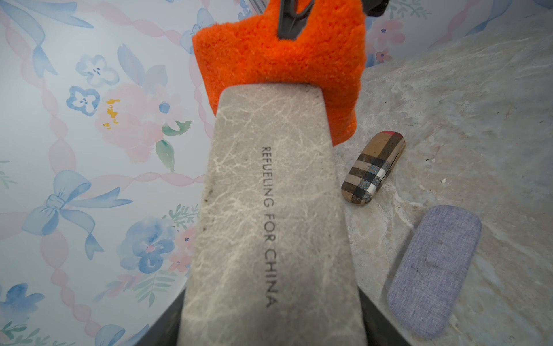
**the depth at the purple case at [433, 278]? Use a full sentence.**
In camera coordinates, the purple case at [433, 278] has a depth of 0.236 m.

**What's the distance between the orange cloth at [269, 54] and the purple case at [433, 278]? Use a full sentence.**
Taking depth into account, the orange cloth and the purple case at [433, 278] are 0.297 m apart.

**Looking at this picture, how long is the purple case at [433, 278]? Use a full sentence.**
At full length, the purple case at [433, 278] measures close to 0.161 m.

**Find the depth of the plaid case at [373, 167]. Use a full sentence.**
The estimated depth of the plaid case at [373, 167] from the camera is 0.369 m.

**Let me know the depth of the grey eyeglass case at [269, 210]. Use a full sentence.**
From where the picture was taken, the grey eyeglass case at [269, 210] is about 0.088 m away.

